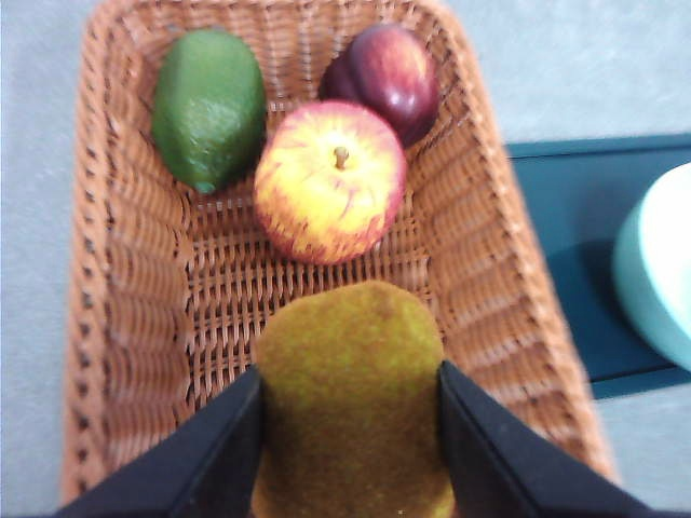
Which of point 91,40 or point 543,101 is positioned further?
point 543,101

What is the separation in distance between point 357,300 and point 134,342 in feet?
0.416

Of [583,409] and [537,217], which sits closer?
[583,409]

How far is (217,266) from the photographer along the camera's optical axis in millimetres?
253

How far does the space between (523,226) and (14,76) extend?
0.302 m

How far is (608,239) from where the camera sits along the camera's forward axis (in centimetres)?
30.9

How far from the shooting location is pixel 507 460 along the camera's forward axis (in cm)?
7.9

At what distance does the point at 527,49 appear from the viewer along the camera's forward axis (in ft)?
1.204

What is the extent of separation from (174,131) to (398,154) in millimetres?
106

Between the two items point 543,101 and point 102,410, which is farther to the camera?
point 543,101

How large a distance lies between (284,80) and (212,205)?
8.8 centimetres

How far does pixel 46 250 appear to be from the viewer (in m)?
0.254

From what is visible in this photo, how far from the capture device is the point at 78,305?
0.188 meters

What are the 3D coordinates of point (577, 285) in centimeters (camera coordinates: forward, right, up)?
(29.3, 13.3, -1.5)

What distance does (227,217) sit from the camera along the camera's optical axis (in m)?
0.264

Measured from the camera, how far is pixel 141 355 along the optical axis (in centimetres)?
20.4

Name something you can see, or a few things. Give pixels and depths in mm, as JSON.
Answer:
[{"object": "green fruit", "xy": [207, 105], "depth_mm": 229}, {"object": "dark purple fruit", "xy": [392, 76], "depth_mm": 240}, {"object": "apple", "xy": [330, 180], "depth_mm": 206}]

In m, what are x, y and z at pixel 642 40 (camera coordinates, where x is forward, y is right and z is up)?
(0.391, 0.230, 0.175)
